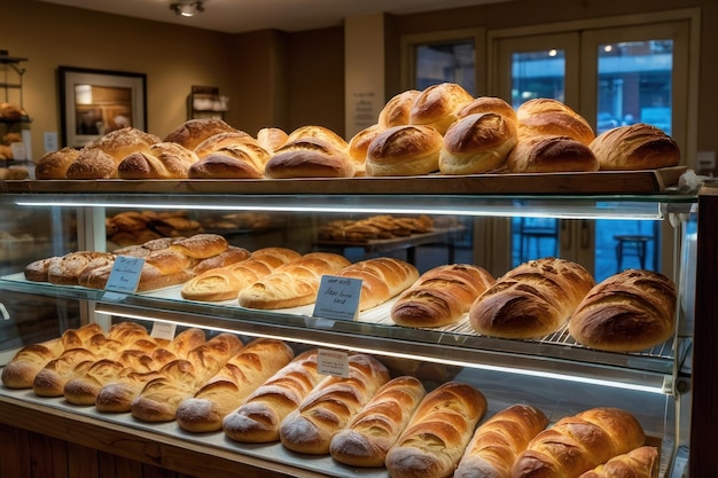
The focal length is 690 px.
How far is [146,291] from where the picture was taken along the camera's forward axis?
2.05m

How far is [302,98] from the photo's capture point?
699cm

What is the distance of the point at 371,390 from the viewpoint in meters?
1.95

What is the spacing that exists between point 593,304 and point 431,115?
603 mm

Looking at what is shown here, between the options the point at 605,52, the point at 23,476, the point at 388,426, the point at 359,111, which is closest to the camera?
the point at 388,426

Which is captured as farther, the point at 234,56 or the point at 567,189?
the point at 234,56

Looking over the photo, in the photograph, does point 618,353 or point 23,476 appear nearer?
point 618,353

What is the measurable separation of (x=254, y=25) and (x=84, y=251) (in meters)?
4.68

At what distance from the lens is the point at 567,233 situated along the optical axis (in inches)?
214

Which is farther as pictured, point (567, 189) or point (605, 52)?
point (605, 52)

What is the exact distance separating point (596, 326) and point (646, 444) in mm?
524

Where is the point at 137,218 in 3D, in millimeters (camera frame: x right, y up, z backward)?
(-1356, 126, -4215)

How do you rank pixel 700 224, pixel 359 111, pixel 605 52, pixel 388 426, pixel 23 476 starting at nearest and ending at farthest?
pixel 700 224, pixel 388 426, pixel 23 476, pixel 605 52, pixel 359 111

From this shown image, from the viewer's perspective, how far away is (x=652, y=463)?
1437mm

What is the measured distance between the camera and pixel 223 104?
265 inches

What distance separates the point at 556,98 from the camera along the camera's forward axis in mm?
5629

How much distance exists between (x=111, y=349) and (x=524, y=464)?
1533 mm

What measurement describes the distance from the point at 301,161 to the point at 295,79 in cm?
552

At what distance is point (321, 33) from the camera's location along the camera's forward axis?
266 inches

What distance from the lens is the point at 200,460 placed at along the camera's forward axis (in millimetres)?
1730

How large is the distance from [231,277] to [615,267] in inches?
162

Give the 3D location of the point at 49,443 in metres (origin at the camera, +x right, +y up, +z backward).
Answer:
(-0.92, -0.61, -2.06)

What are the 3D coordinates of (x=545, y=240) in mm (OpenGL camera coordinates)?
(1516, -9, -5609)
